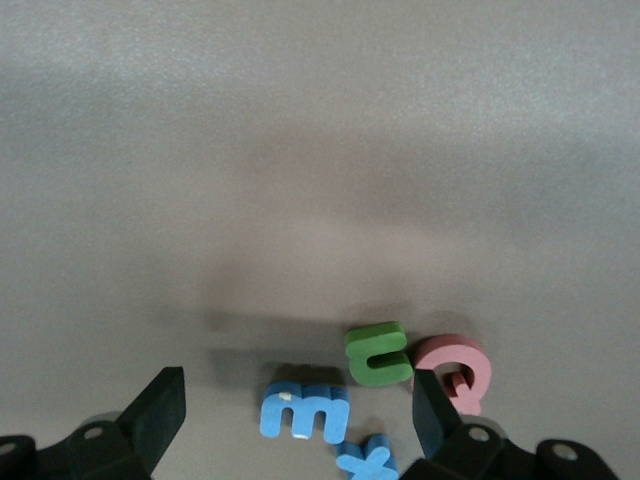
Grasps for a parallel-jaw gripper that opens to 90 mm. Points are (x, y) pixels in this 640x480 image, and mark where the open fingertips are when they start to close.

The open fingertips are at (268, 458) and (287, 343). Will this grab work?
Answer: Yes

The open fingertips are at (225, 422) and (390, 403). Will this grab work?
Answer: Yes

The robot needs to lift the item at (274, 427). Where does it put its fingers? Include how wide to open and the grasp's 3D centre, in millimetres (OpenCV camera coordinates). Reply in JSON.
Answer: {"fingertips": [[234, 402], [377, 412]], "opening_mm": 62, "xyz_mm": [-7, 70, 166]}

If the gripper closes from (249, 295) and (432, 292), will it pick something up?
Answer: No

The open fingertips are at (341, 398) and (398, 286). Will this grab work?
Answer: No

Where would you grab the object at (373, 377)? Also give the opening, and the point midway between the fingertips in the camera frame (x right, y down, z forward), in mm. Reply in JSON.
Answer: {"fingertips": [[315, 334], [509, 376]], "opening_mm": 83, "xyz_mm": [38, 46, 158]}

